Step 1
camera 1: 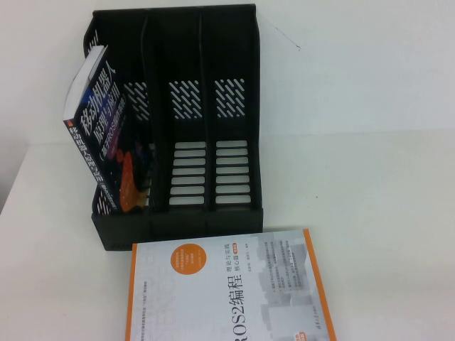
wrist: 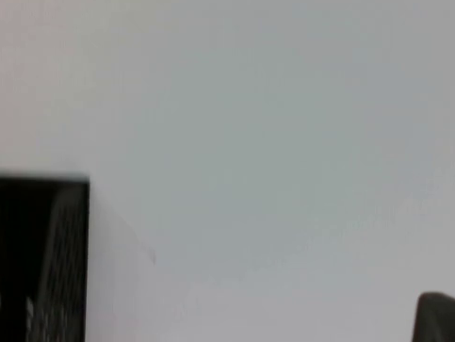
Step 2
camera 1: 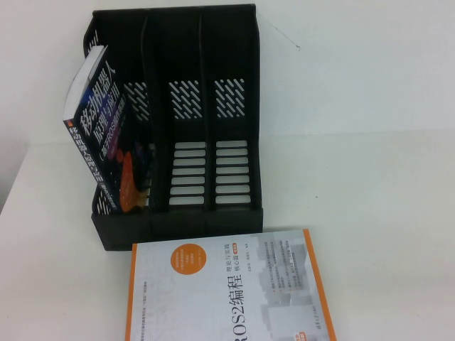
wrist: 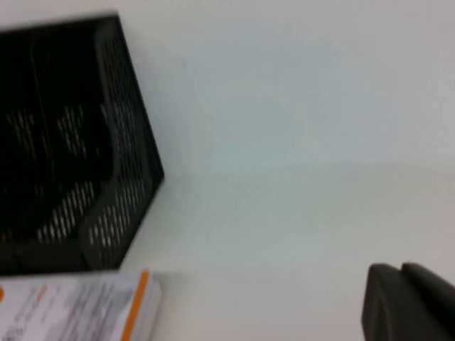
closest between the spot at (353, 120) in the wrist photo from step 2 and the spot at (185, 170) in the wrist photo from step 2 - The spot at (353, 120) in the wrist photo from step 2.
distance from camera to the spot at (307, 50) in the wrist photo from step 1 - 21.2 in.
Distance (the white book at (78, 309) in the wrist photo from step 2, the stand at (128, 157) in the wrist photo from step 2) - 8.4 in.
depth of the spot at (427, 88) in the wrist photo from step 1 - 21.1 in.
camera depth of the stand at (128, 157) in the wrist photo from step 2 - 22.9 in.
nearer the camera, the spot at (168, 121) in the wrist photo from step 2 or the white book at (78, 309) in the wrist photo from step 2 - The white book at (78, 309) in the wrist photo from step 2.
